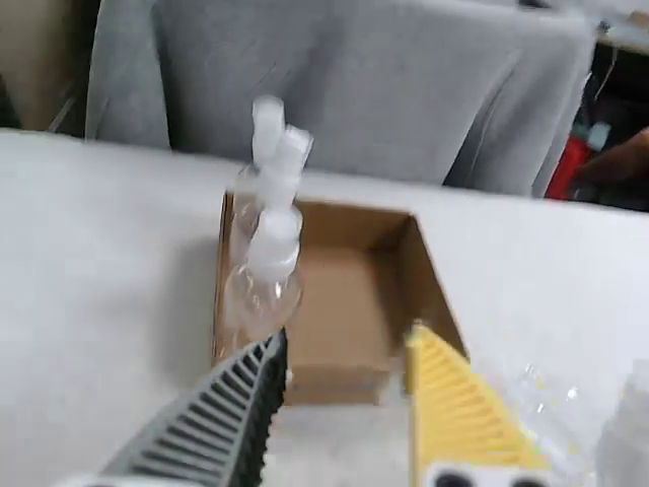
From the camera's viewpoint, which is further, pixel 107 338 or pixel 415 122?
pixel 415 122

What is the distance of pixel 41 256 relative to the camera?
33.0 centimetres

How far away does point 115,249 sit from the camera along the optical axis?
34.9 centimetres

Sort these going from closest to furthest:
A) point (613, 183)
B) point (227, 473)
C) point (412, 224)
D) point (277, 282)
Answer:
point (227, 473), point (277, 282), point (412, 224), point (613, 183)

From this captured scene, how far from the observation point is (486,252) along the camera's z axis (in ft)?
1.46

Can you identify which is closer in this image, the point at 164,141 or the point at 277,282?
the point at 277,282

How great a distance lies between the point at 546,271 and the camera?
444mm

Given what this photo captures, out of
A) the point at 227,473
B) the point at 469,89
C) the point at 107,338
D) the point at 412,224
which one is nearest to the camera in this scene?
the point at 227,473

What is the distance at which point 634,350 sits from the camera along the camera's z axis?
1.280ft

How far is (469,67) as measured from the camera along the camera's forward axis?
0.43 metres

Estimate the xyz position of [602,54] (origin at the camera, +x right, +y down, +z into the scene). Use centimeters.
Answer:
(110.3, -75.8, 182.0)

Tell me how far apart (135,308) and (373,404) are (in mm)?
173

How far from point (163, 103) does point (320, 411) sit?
33.2 centimetres

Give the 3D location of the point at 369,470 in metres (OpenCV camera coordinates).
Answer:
(0.026, 0.132, 0.270)

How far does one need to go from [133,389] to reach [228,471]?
0.22 metres

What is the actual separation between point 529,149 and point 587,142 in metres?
1.32

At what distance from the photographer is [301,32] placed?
40.1 cm

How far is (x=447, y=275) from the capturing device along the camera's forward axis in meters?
0.41

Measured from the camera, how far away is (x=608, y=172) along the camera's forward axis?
1758mm

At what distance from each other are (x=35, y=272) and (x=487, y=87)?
42.4 cm

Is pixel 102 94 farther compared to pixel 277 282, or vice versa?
pixel 102 94

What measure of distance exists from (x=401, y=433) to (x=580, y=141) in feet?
5.33

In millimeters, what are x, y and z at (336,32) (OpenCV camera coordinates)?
(9, -184, 399)
